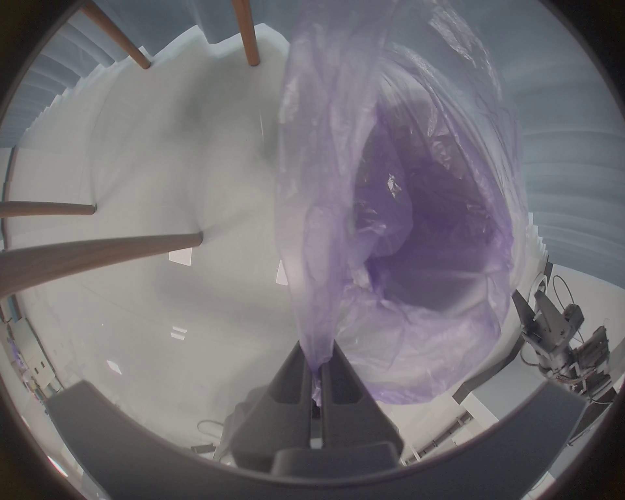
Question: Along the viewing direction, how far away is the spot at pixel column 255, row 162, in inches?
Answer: 11.7

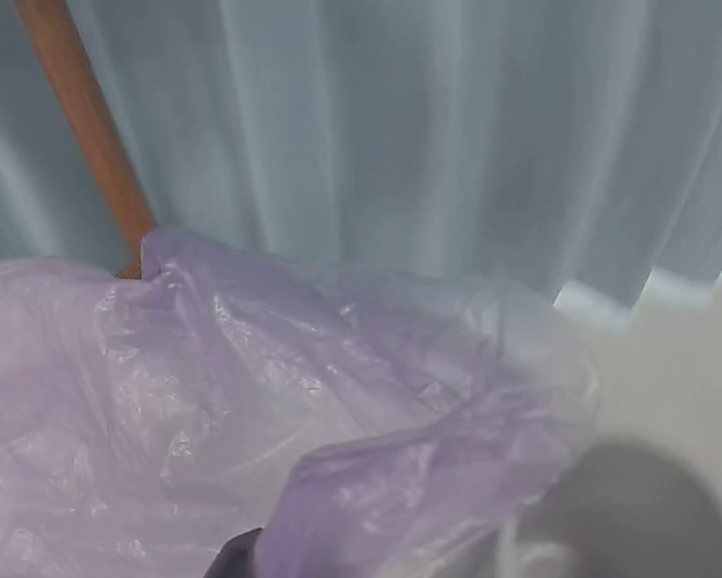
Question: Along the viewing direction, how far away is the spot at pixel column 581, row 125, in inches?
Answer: 19.1

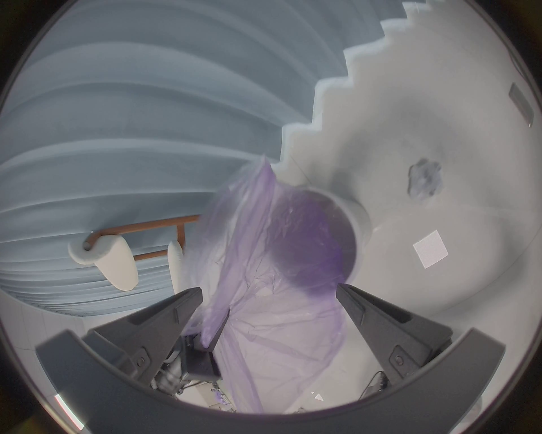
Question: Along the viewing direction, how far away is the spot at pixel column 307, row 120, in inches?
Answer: 17.0

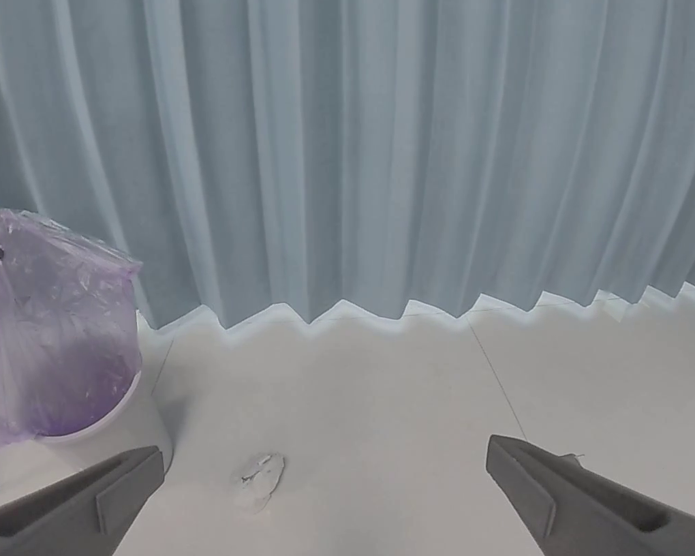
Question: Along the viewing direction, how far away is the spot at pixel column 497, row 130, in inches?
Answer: 24.3

